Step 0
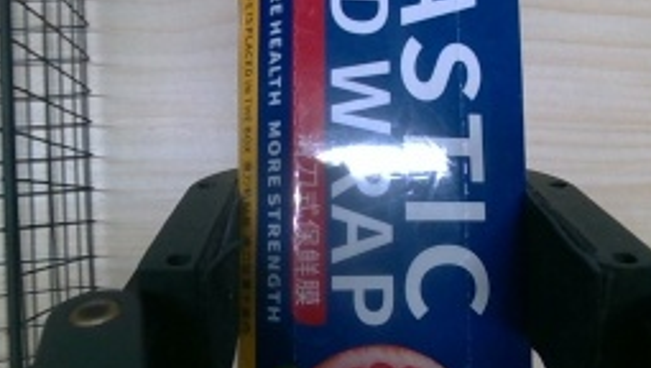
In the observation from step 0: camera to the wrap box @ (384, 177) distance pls 87 mm
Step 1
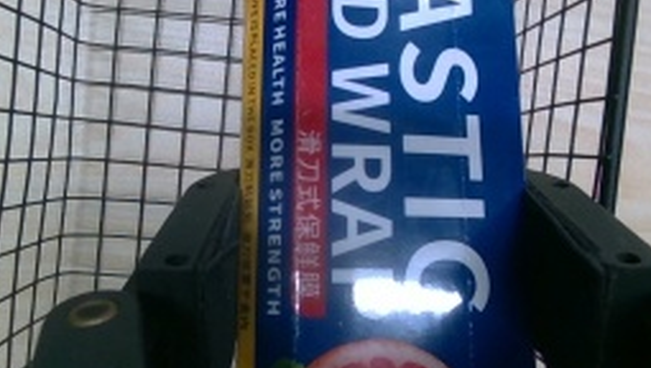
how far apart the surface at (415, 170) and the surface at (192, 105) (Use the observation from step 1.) 126 mm
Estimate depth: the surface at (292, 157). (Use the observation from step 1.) 83 mm
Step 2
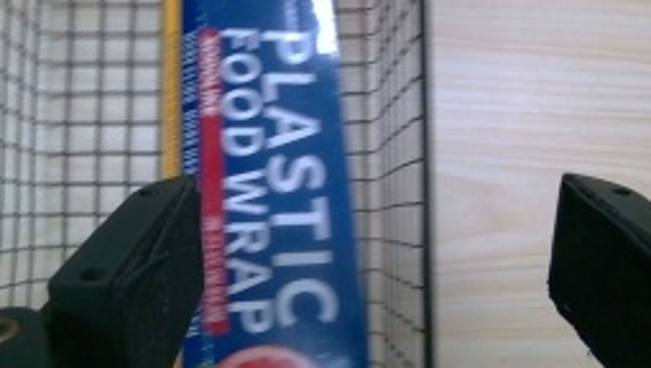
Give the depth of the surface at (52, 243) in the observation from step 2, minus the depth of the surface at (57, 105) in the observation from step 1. 57 mm
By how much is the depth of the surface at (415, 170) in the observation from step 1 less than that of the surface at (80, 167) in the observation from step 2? 149 mm
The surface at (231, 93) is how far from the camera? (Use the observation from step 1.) 193 mm
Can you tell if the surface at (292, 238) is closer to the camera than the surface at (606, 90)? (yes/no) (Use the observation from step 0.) yes
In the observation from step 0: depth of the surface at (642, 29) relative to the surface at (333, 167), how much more 161 mm
